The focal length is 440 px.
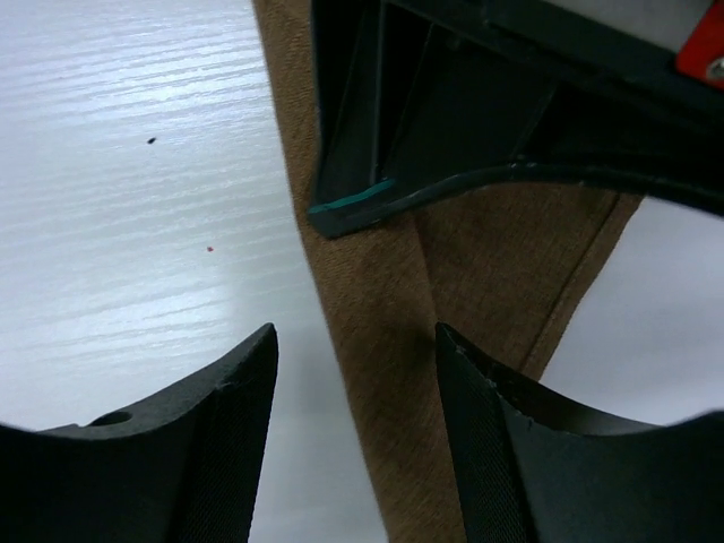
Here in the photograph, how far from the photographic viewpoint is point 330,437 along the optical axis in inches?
7.26

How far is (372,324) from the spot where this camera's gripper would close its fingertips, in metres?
0.01

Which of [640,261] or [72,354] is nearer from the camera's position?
[72,354]

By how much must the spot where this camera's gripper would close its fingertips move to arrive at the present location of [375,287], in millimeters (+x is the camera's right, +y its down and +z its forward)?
(7, -15, 6)

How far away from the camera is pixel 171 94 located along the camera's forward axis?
16.0cm

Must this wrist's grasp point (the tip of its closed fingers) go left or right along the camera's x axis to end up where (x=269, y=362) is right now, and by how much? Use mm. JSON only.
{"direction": "left", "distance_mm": 26}

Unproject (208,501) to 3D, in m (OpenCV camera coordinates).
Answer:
(-0.028, 0.043, 0.082)

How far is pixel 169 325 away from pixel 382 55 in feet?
0.42

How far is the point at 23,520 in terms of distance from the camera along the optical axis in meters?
0.04

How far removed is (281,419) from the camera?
0.18 m

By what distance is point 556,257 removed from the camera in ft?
0.61

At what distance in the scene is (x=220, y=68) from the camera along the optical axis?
0.16 meters

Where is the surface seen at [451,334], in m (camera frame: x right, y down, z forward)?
(0.028, 0.019, 0.135)

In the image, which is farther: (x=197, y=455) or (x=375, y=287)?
(x=375, y=287)

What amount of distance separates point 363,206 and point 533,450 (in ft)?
0.28

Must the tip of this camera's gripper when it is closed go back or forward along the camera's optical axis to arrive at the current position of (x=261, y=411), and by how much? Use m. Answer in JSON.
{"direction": "back", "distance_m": 0.025}

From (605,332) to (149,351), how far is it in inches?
7.58

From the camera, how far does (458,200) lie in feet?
0.58

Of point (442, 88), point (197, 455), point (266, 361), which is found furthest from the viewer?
point (266, 361)

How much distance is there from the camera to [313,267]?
0.534 ft

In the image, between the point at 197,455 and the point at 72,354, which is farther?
the point at 72,354

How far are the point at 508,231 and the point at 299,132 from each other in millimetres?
92

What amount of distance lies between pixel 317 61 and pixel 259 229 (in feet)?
0.24

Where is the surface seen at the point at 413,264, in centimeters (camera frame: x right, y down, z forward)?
(1.9, -0.3, 15.9)

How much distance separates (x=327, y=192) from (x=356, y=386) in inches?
2.81

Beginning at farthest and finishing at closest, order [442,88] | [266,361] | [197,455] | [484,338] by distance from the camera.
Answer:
[484,338] > [266,361] > [442,88] > [197,455]

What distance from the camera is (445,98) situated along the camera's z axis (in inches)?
3.94
